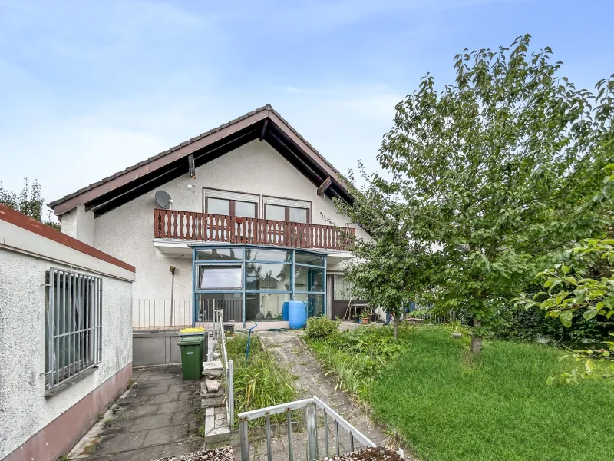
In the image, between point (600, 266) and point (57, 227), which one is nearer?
point (600, 266)

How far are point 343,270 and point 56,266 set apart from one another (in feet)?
21.0

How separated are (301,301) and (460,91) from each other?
7573 mm

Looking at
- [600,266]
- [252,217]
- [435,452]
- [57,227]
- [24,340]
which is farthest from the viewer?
[57,227]

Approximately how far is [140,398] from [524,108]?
9445 millimetres

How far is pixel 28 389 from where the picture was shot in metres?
3.12

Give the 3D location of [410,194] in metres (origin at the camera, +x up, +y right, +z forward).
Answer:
(0.76, 2.21, 6.62)

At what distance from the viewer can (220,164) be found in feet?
40.1

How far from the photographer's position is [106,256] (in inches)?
215

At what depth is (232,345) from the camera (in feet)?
24.3

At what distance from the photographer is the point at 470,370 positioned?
5.87 metres

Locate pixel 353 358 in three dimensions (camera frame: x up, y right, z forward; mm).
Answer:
(-2659, 966, 6488)

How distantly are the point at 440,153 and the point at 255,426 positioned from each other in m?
5.98

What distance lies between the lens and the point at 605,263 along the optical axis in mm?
7543

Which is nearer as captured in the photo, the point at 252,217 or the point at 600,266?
the point at 600,266

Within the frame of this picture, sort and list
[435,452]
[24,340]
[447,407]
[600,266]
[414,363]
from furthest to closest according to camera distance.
[600,266], [414,363], [447,407], [435,452], [24,340]

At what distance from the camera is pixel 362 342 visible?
23.6 feet

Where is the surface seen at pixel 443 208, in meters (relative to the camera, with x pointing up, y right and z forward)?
(0.41, 2.55, 5.84)

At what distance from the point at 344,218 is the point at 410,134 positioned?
22.6ft

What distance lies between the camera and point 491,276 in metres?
5.53

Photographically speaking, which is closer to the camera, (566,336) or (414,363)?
(414,363)

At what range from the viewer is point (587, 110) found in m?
5.53

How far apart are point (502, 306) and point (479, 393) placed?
2.15 metres
